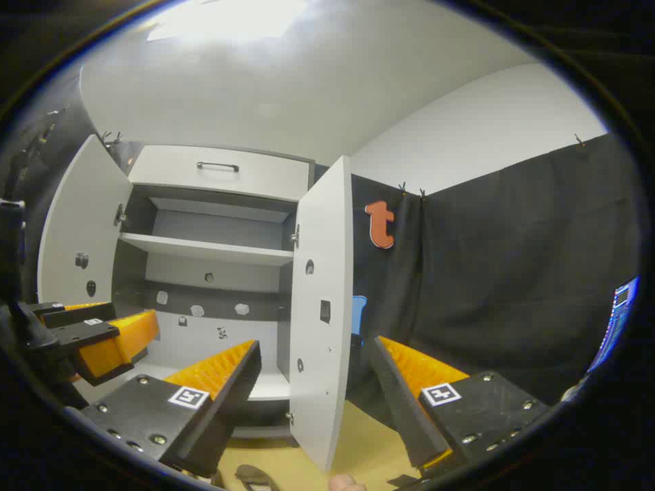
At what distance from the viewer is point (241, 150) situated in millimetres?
532

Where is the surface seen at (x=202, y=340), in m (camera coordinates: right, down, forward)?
(-0.433, 0.377, 0.606)

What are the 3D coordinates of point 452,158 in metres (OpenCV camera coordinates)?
(0.915, -0.718, 1.296)

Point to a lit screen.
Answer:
(617,320)

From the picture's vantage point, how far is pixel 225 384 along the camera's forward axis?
0.077 meters

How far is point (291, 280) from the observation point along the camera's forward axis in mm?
600

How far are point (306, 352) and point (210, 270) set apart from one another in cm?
47.4

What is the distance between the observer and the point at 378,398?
915 millimetres

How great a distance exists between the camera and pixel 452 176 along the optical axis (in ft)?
4.191

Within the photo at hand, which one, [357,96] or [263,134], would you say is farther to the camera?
[263,134]

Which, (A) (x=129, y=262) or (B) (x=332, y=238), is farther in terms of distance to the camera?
(A) (x=129, y=262)

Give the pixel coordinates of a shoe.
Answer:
[251, 475]

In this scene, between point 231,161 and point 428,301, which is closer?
point 231,161

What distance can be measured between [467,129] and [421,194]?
2.615 ft

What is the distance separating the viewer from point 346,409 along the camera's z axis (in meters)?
0.803

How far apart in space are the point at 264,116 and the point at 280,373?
2.336 m

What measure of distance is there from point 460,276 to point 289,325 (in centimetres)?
79.3

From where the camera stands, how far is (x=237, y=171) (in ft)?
1.672

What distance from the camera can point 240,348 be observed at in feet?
0.393
